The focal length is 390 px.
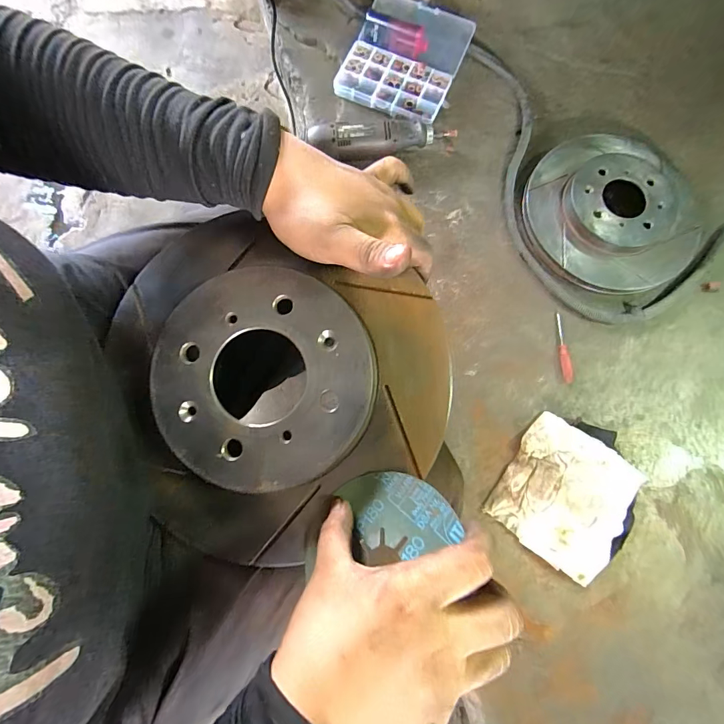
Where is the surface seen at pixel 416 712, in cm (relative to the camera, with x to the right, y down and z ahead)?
(2.5, 16.3, 17.9)

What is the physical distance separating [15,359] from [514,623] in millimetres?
256

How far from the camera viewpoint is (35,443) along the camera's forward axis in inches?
6.37

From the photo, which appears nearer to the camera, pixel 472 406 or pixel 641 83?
pixel 472 406

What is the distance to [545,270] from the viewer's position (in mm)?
564

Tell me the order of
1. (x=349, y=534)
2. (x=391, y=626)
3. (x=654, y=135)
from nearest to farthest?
(x=391, y=626) < (x=349, y=534) < (x=654, y=135)

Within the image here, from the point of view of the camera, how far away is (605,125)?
64.2cm

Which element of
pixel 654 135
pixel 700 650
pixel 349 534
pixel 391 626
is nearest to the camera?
pixel 391 626

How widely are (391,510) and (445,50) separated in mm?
721

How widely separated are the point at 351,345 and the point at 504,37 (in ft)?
2.452

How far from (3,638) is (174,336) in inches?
6.70

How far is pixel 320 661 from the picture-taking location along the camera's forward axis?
17.7 centimetres

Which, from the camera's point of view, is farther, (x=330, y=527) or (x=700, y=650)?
(x=700, y=650)

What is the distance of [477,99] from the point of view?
63.7cm

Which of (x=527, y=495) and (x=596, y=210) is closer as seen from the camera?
(x=527, y=495)

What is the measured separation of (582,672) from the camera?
0.457 m

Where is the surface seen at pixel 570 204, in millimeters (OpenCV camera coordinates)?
(303, -230, 563)

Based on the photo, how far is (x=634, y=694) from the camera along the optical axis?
0.454 metres

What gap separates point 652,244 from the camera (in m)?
0.544

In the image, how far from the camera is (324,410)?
25.1 centimetres

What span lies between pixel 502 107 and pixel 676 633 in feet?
2.533

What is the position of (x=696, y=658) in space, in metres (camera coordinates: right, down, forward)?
(0.396, 0.350, 0.458)

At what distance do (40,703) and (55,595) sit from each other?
0.035m
